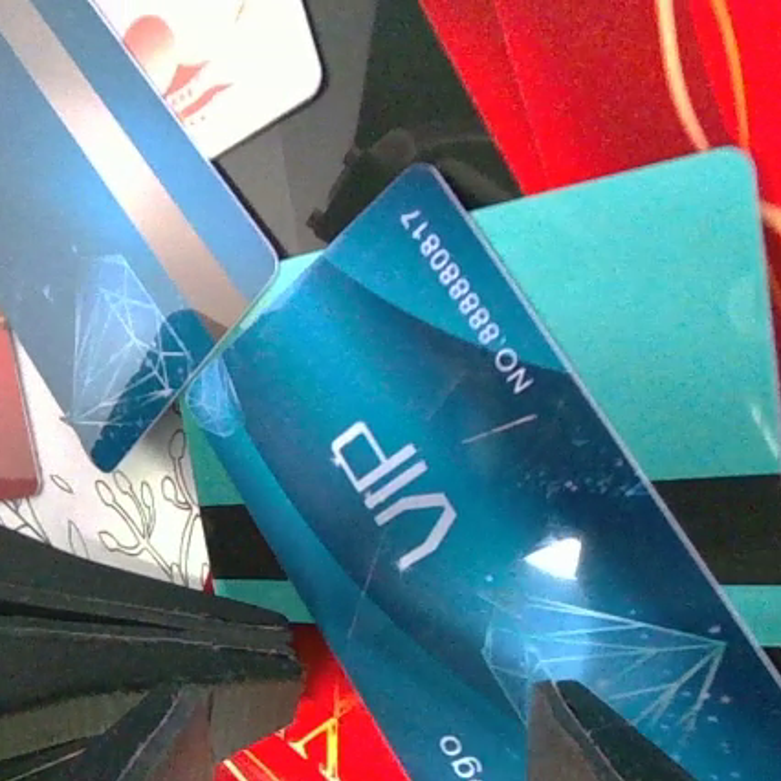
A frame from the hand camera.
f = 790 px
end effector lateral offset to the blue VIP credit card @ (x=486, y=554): right: 1.4cm
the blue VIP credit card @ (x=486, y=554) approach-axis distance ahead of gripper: 1.6cm
